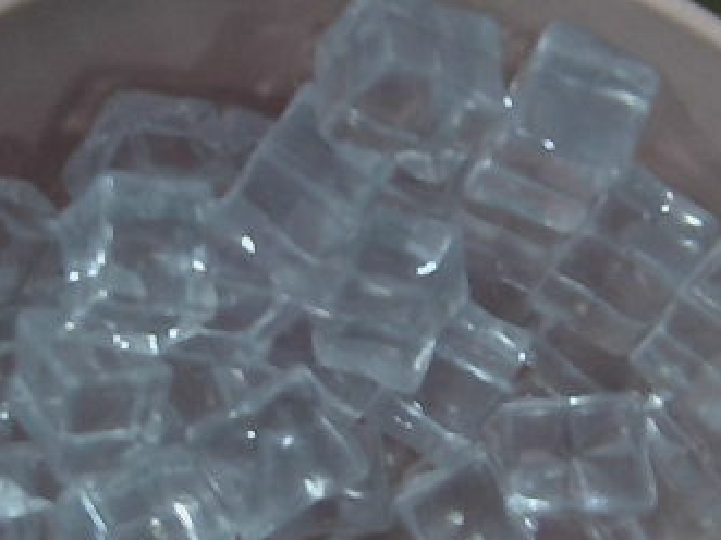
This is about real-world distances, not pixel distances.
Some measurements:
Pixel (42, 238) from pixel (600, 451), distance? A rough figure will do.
104 mm

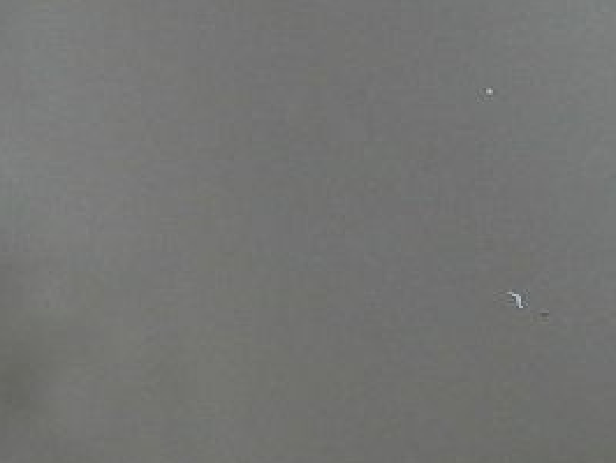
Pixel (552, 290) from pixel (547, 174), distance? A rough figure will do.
47 mm

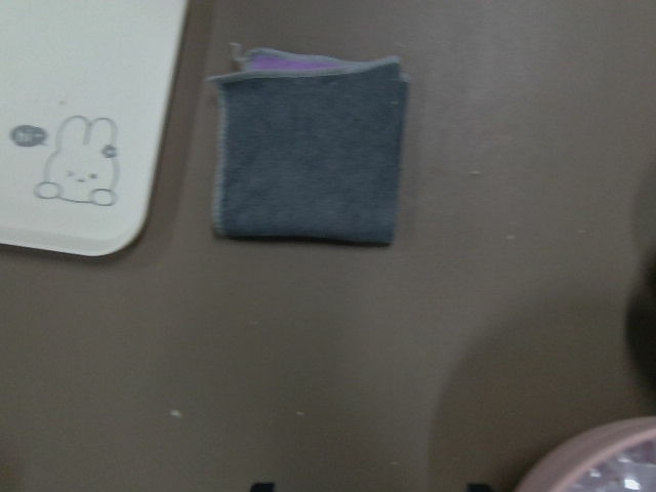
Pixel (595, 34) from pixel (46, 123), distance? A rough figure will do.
395 mm

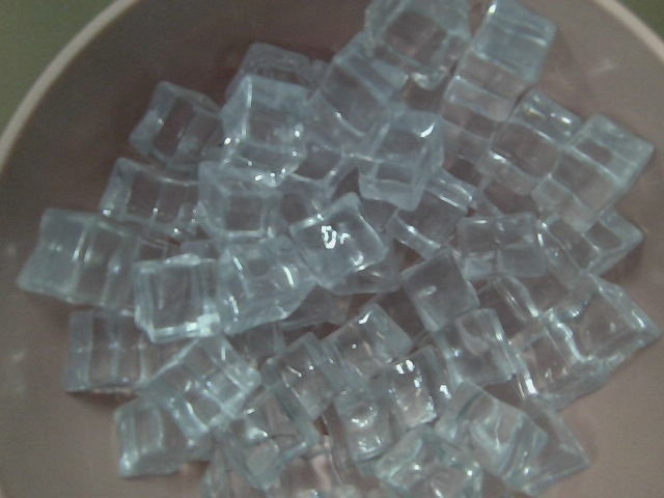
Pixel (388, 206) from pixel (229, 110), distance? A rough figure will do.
57 mm

